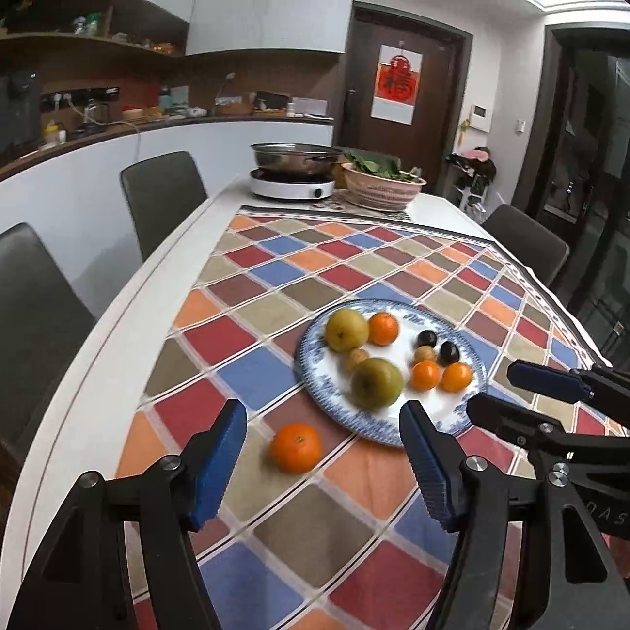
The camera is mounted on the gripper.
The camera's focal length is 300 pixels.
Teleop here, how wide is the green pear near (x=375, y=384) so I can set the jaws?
Approximately 4.7 cm
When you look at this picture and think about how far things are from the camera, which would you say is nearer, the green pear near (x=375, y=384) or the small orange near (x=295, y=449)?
The small orange
